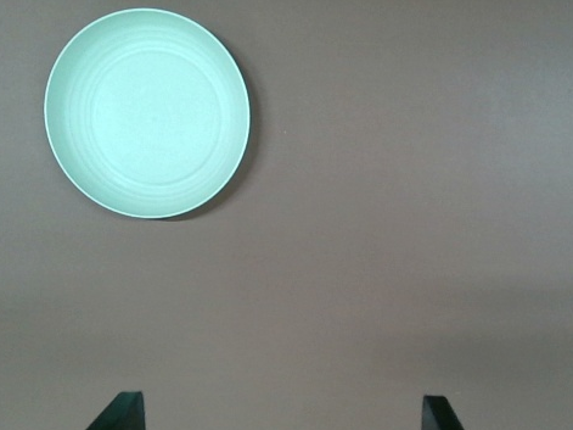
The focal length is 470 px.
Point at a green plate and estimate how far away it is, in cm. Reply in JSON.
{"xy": [146, 112], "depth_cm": 53.9}
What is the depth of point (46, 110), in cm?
51.8
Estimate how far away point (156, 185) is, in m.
0.548
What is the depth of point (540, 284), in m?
0.570
